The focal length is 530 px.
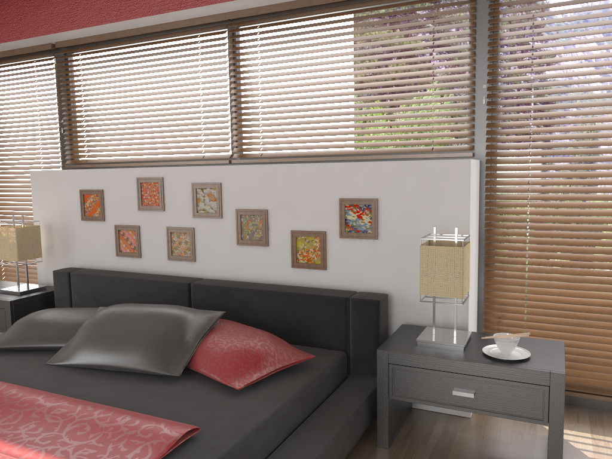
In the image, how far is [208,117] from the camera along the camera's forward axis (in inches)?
129

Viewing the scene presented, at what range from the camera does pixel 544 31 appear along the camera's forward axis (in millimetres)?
2430

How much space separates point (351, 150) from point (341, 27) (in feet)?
2.18

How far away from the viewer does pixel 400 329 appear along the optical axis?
246 centimetres

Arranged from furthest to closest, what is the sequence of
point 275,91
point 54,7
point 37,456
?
point 54,7, point 275,91, point 37,456

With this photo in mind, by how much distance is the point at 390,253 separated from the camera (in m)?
2.58

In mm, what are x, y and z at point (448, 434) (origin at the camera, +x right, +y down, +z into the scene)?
(624, 899, 2321)

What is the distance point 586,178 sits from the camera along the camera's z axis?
97.8 inches

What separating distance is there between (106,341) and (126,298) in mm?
789

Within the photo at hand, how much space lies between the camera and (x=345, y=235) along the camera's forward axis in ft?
8.72

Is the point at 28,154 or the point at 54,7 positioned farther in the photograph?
the point at 28,154

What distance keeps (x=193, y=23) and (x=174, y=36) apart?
22cm

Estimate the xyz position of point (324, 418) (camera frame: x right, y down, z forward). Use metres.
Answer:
(0.07, 0.74, 2.09)

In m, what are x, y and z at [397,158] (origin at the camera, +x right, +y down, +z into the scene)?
(0.48, -0.37, 2.78)

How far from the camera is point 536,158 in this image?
8.27ft

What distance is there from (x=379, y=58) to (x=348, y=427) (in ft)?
6.15

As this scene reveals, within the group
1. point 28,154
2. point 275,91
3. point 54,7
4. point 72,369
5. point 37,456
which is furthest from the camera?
point 28,154

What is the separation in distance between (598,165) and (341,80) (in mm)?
1339

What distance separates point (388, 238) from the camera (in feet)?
8.44

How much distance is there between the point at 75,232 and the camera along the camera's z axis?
3.49 m

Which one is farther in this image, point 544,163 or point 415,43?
point 415,43

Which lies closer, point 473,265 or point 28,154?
point 473,265

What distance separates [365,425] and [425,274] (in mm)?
692
